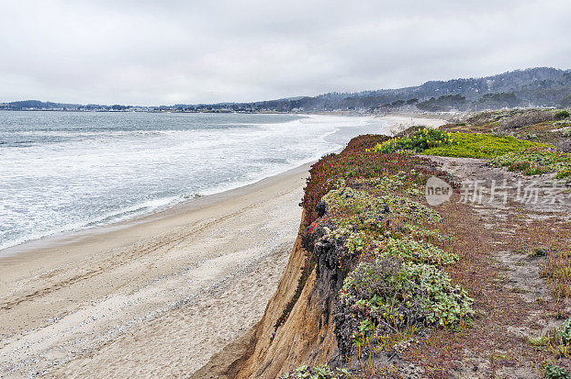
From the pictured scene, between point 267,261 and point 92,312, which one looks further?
point 267,261

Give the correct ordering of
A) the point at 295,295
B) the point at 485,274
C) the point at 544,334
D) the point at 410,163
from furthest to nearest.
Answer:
the point at 410,163
the point at 295,295
the point at 485,274
the point at 544,334

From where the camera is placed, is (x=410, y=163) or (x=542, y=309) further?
(x=410, y=163)

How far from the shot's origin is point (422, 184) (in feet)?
34.4

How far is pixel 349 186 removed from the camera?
9.30 metres

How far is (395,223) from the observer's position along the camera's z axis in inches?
265

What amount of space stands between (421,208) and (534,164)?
22.0 ft

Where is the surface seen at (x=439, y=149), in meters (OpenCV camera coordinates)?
(6.30, -1.66, 16.41)

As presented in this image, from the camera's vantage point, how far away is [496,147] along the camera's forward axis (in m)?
16.7

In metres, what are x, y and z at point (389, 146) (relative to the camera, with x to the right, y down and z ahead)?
(4.19, -1.74, 16.01)

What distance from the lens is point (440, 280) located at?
4.79 metres

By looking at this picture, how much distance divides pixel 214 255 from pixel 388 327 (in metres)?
10.2

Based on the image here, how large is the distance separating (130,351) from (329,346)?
538cm

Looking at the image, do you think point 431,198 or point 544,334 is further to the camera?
point 431,198

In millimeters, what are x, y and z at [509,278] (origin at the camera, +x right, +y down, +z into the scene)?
(2946, 1181, 5324)

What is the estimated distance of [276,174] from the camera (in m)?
29.9

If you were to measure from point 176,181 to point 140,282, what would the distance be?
1590 centimetres

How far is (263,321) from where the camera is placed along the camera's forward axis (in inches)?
353

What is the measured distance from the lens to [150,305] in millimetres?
10201

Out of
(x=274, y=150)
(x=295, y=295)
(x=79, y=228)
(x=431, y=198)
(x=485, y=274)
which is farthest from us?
(x=274, y=150)

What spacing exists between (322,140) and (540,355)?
179ft

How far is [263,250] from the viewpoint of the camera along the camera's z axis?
13616mm

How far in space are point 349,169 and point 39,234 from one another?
13.4 metres
